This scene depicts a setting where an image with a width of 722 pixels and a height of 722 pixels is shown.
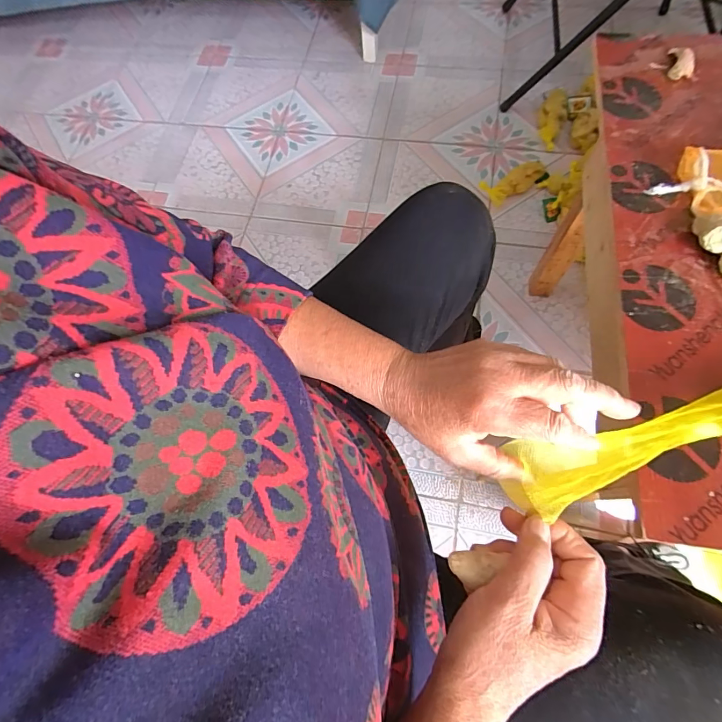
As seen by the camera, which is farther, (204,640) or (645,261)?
(645,261)

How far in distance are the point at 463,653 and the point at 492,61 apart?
158.2 cm

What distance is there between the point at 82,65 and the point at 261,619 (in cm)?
197.0

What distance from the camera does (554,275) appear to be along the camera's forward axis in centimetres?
86.0

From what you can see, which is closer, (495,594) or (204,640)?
(204,640)

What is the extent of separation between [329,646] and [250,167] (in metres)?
1.21

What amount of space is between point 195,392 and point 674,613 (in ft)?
1.31

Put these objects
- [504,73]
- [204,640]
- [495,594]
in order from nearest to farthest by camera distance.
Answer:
[204,640] → [495,594] → [504,73]

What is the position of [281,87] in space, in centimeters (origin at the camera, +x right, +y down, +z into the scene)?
(-24.7, -85.4, 125.3)

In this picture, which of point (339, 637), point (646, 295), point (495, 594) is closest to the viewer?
point (339, 637)

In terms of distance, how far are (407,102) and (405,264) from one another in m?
0.99

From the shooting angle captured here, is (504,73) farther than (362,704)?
Yes

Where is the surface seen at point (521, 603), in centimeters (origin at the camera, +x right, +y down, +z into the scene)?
(8.8, 13.3, 22.1)

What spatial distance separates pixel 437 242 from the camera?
46.6cm

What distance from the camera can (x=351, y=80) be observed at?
49.16 inches

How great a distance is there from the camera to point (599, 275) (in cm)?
55.7

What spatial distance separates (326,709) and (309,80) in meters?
1.50

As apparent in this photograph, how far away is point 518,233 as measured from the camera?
1015 mm

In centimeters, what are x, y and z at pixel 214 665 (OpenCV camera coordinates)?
(-4.9, 10.2, 13.5)

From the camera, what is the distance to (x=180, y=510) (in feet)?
0.50

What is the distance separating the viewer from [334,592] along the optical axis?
0.18 meters

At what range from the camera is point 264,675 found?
0.457 ft

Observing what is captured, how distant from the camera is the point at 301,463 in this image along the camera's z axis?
0.642 ft
